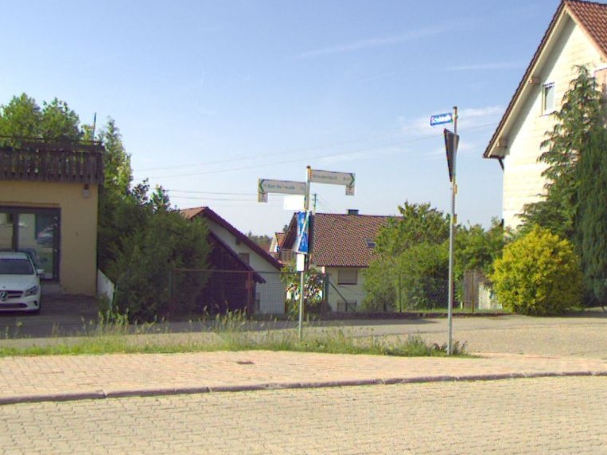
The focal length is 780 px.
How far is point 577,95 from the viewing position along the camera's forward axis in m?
29.7

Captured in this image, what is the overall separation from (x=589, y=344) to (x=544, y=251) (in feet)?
24.3

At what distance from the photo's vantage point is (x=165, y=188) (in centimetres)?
2516

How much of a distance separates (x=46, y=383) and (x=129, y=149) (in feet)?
114

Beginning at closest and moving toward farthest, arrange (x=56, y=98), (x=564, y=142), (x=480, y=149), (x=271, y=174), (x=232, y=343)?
(x=232, y=343), (x=271, y=174), (x=564, y=142), (x=480, y=149), (x=56, y=98)

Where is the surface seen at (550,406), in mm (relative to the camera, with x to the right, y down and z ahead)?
(2429, 1690, 7717)

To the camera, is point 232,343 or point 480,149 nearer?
point 232,343

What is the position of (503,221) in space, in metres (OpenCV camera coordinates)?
(8.42, -0.22, 33.23)

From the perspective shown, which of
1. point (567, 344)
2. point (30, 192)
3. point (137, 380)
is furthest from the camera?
point (30, 192)

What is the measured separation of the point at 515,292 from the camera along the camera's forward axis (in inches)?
881

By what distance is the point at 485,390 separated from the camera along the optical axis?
8215 millimetres

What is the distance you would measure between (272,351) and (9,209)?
696 inches

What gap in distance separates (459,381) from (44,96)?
4243 centimetres

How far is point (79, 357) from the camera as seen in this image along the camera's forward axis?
8.55m

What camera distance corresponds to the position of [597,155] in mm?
27968

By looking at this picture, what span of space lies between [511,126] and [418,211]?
58.4ft

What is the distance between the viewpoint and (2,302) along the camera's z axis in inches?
772

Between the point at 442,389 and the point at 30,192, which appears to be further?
the point at 30,192

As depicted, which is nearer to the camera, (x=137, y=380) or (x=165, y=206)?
(x=137, y=380)

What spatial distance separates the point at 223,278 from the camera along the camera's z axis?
103 feet

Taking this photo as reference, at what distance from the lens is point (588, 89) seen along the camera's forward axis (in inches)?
1152

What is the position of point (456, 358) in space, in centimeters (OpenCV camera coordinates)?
(203, 167, 1043)

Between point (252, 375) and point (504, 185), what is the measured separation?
29.2 m
